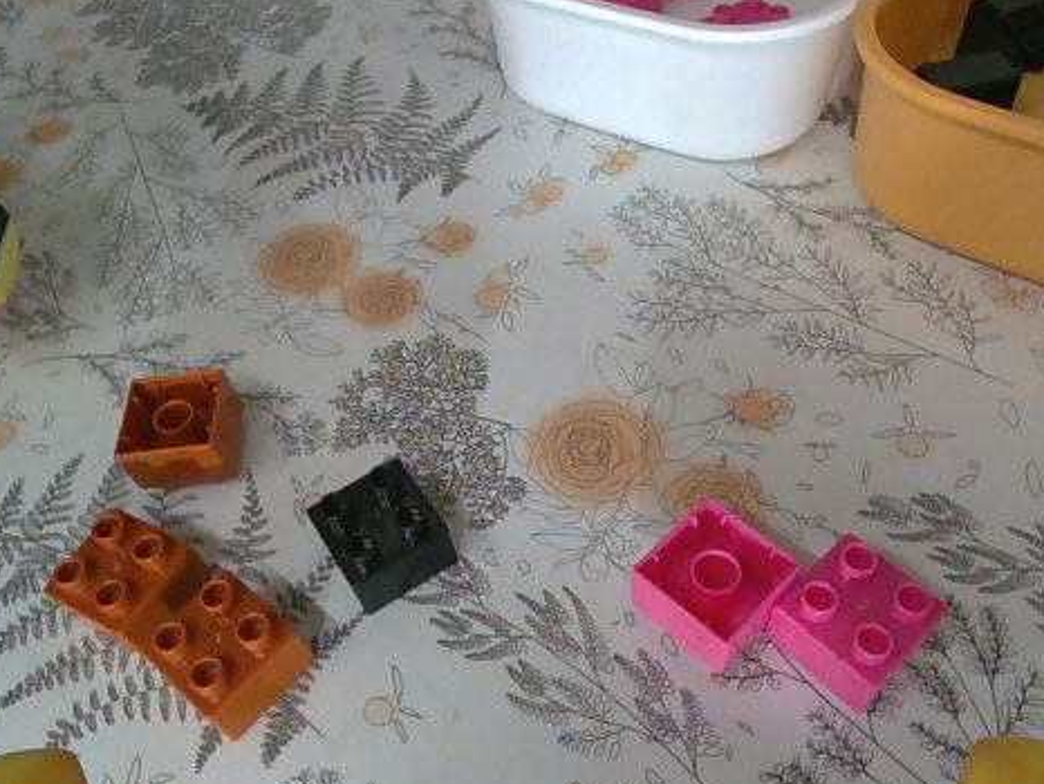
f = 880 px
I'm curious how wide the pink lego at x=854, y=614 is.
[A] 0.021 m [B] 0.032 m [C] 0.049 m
[B] 0.032 m
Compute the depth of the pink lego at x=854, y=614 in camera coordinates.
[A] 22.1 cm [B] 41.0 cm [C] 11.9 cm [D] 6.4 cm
[A] 22.1 cm
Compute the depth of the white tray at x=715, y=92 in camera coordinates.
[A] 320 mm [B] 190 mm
[A] 320 mm
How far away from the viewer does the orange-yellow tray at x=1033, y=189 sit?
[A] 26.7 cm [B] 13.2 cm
[A] 26.7 cm
